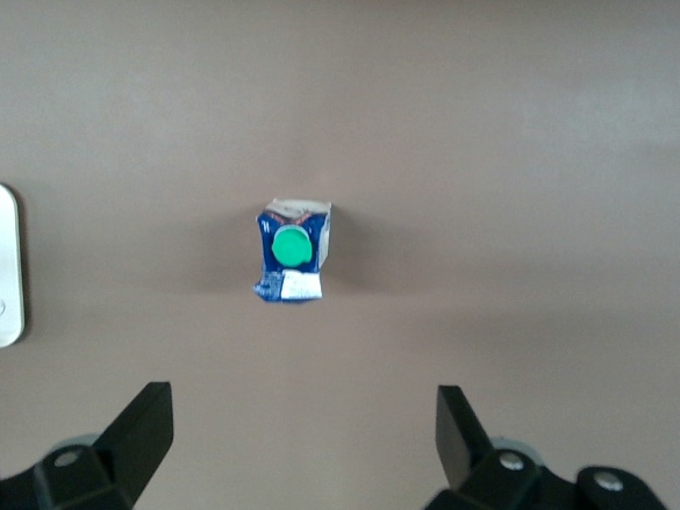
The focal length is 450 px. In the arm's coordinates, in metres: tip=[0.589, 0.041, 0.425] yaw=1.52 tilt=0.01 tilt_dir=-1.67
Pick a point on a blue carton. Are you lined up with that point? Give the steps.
Blue carton: at (293, 225)
Going straight down, the gripper lands at: (330, 241)
Error right in the picture: about -0.029 m
Error up in the picture: about 0.040 m
Picture right, in the arm's axes = (cos(yaw), sin(yaw)) = (cos(1.52), sin(1.52)) = (0.051, 0.999)
Picture up, in the arm's axes = (-sin(yaw), cos(yaw)) = (-0.999, 0.051)
Move = error right * picture right + error up * picture up = -0.029 * (0.051, 0.999) + 0.040 * (-0.999, 0.051) = (-0.041, -0.027) m
New position = tip + move = (0.589, 0.041) + (-0.041, -0.027) = (0.548, 0.014) m
Distance to move = sqrt((-0.041)^2 + (-0.027)^2) = 0.049 m
Lined up (within 0.02 m)? 0.049 >= 0.02, so no
